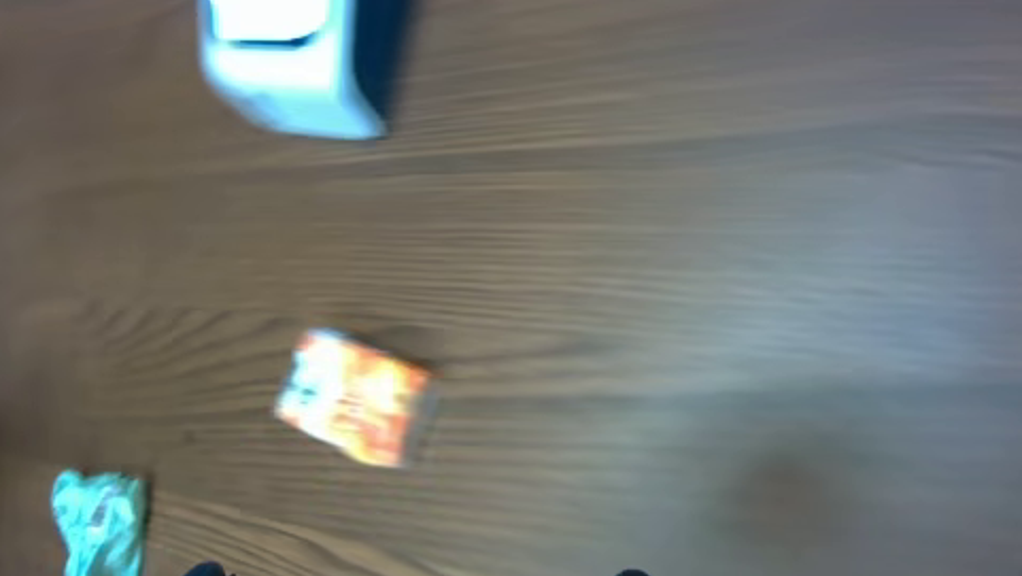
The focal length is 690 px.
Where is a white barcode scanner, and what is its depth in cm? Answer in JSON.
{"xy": [300, 26], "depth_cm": 33.0}
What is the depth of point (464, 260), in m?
0.36
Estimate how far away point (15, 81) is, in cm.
56.0
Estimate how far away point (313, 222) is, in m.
0.41
